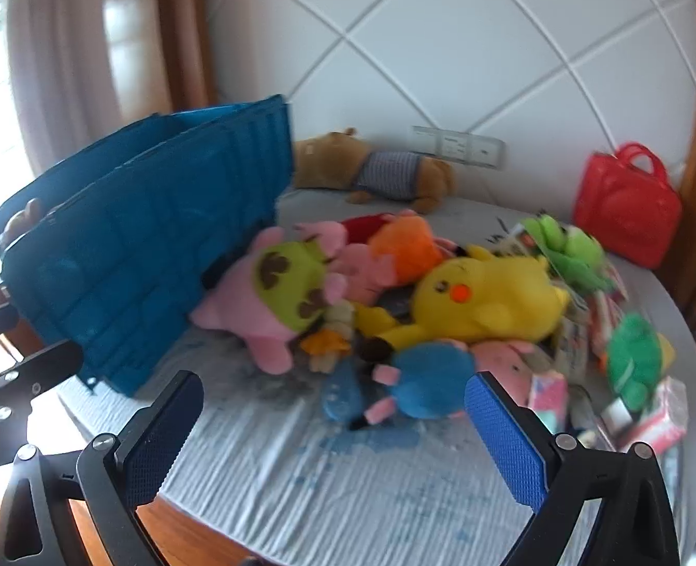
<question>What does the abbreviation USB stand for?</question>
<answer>Universal Serial Bus</answer>
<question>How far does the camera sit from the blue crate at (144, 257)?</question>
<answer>32.5 centimeters.</answer>
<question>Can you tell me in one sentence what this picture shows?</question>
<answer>A robot gripper reaches toward a pile of colourful stuffed toys on a pale, rounded surface, with a large tipped container on the left and a red bag by the wall.</answer>
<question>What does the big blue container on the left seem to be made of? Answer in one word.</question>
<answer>Plastic</answer>
